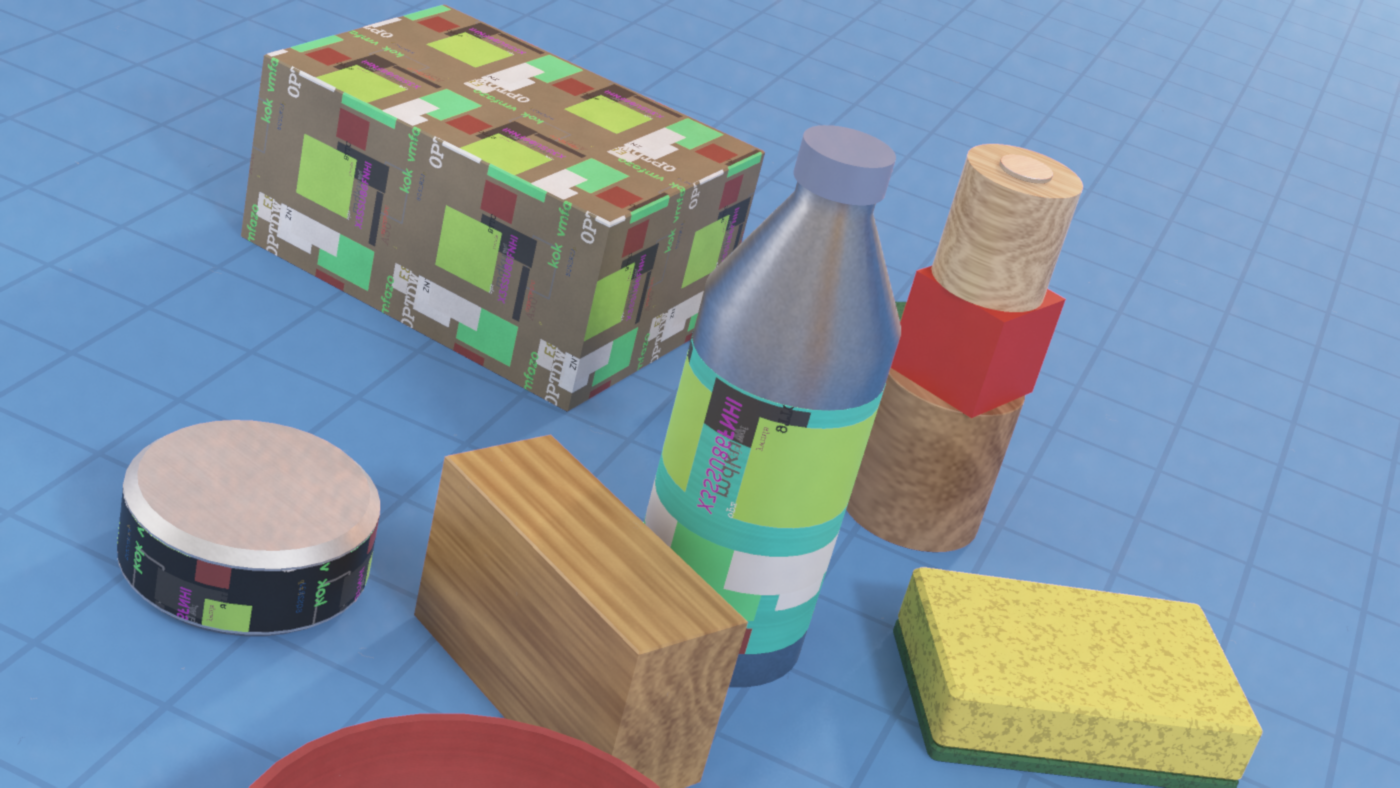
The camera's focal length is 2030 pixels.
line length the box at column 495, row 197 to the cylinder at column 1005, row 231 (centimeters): 20.9
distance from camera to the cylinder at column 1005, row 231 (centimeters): 74.2
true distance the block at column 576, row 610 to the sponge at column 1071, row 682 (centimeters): 18.7
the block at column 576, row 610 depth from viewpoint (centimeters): 61.9
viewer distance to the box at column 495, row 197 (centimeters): 81.7
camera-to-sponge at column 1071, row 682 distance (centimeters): 69.8
